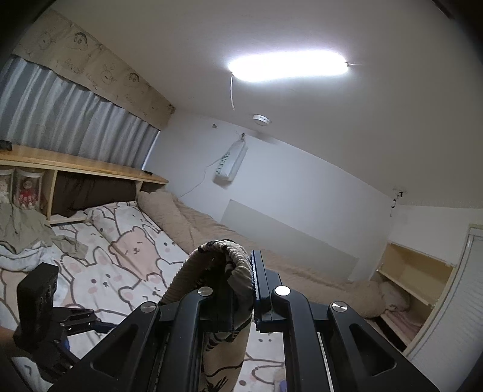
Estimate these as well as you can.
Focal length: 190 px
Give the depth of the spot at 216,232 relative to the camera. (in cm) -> around 128.8 cm
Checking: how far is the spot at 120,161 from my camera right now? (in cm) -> around 122.0 cm
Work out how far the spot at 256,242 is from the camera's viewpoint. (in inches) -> around 55.3 in
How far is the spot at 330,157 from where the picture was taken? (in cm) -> around 122.2 cm
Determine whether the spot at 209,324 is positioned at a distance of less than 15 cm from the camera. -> yep
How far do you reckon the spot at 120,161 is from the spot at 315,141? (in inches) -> around 57.0 in
